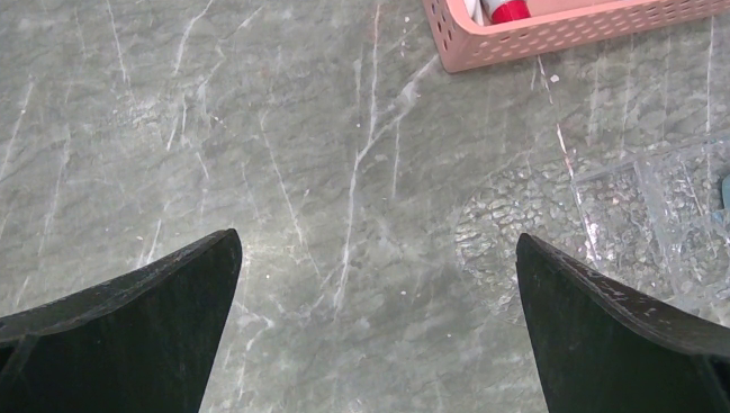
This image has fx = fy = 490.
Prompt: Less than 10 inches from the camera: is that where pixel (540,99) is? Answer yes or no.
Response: No.

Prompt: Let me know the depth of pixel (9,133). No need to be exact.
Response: 13 inches.

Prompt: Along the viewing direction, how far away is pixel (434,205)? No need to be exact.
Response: 14 inches.

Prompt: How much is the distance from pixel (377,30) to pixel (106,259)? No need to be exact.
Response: 10 inches.

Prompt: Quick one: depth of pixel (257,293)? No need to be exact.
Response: 13 inches.

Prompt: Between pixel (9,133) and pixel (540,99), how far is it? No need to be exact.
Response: 15 inches.

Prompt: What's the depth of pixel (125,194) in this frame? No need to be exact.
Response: 13 inches.

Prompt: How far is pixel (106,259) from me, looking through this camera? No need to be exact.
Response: 13 inches.

